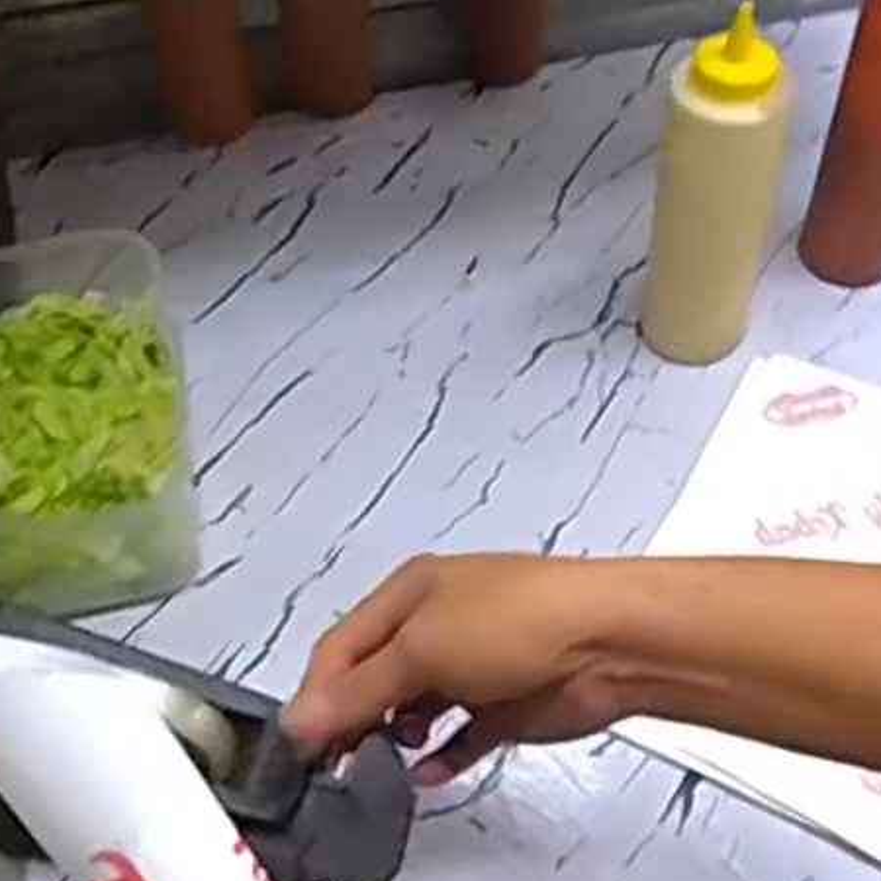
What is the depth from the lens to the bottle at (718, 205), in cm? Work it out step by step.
Edge pixels: (748, 0), (687, 366)
Actual span parallel to the image plane ≈ 19.6 cm
Span in the image = √((748 − 687)² + (366 − 0)²) = 371 px
Focal length ≈ 1240 px
Depth = focal length × actual span ÷ span in the image = 1240 × 19.6 ÷ 371 = 65.5 cm
